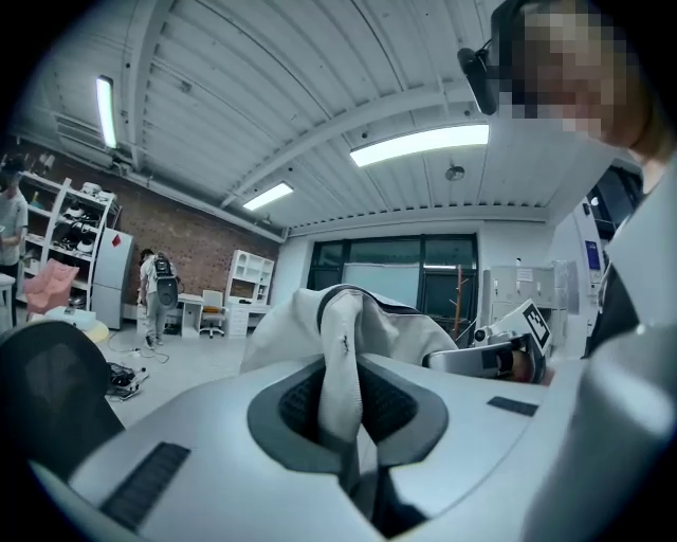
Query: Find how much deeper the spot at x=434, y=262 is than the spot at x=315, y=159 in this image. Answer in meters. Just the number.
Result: 0.89
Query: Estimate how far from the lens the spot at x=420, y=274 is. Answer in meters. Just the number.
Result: 2.73
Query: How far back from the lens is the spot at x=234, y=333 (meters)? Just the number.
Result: 2.92
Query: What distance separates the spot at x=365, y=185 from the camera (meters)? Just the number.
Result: 2.27
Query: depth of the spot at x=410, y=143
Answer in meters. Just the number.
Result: 1.09
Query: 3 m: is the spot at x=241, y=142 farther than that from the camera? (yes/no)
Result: No
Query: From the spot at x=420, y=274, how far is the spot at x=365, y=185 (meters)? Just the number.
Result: 1.80
